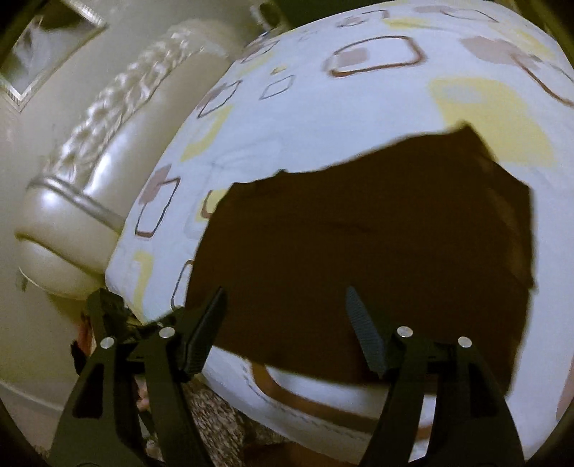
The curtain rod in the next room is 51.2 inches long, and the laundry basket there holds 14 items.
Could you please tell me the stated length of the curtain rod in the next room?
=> 51.2 inches
Tell me how far into the scene the cloth located at <377, 252> sits, measured from the camera. Use millimeters. Roughly is fine.
=> 196
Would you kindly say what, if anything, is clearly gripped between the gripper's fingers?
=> Nothing; the fingers are open
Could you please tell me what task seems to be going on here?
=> Folding or arranging a brown cloth
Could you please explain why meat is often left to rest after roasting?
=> Resting helps the meat keep more of its juices when it is sliced.
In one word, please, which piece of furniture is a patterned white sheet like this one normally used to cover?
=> Bed
